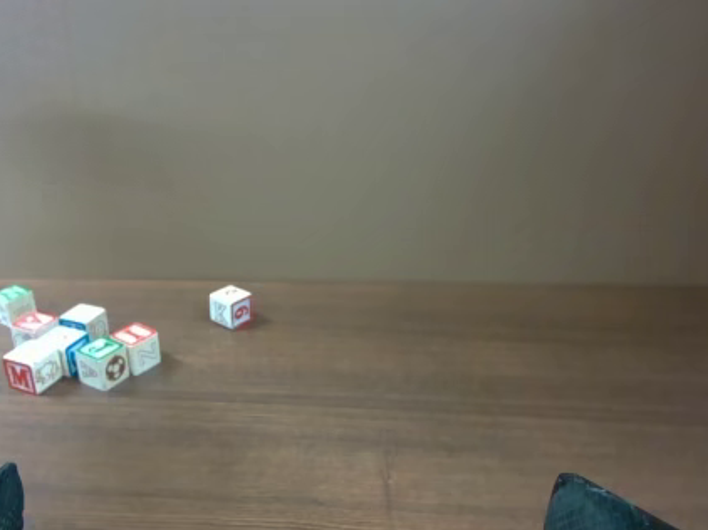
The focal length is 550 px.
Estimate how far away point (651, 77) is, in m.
0.545
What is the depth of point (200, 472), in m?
0.355
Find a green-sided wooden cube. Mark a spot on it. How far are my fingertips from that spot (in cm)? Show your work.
Where the fingertips would meet: pixel (284, 499), depth ≈ 9.5 cm
Green-sided wooden cube: pixel (101, 354), depth ≈ 42.9 cm
Forward = object depth − fingertip depth = 42.9 − 9.5 = 33.4 cm
Right of the fingertips ≈ -14.5 cm
Down from the fingertips ≈ 0.8 cm
Straight-line distance = √(forward² + right² + down²) = √(33.4² + (-14.5)² + 0.8²) = 36.4 cm
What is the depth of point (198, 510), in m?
0.326
